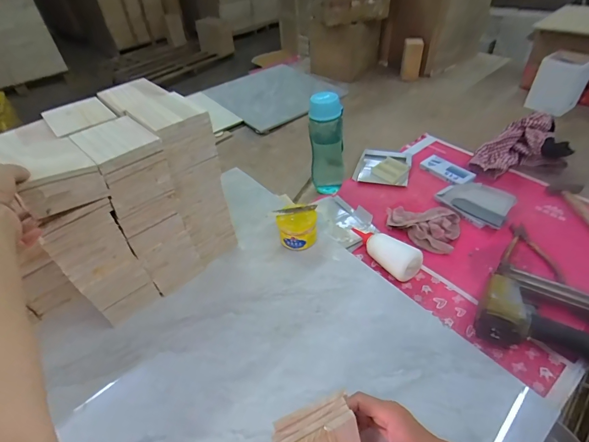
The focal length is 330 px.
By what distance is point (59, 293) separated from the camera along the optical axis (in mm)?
609

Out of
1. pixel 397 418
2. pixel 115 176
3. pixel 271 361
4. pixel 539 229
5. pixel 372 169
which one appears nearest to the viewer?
pixel 397 418

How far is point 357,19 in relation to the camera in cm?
119.7

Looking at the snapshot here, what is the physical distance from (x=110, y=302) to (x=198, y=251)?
16.3 centimetres

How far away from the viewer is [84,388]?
1.639 ft

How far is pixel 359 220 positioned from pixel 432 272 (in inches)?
7.52

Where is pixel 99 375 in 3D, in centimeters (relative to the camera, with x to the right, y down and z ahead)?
(-29.9, 23.7, 51.2)

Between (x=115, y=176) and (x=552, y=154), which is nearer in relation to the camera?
(x=115, y=176)

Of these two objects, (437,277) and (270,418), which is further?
(437,277)

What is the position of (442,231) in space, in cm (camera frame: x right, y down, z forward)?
(30.3, 2.1, 68.1)

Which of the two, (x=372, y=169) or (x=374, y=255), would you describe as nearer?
(x=374, y=255)

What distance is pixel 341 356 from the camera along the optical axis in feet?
1.69

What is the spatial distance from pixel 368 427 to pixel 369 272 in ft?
0.84

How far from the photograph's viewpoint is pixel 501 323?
481mm

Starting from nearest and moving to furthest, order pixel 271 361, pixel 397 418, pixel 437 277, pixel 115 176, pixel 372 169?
pixel 397 418, pixel 115 176, pixel 271 361, pixel 437 277, pixel 372 169

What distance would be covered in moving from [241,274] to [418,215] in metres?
0.39

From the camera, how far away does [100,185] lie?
0.44 meters

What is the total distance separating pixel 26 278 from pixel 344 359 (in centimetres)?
53.7

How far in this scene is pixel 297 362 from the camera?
50.7cm

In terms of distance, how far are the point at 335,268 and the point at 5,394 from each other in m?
0.52

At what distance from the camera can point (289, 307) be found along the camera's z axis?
579 mm

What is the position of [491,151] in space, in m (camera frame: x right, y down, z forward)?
(0.496, -0.175, 0.842)

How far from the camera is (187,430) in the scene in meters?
0.45
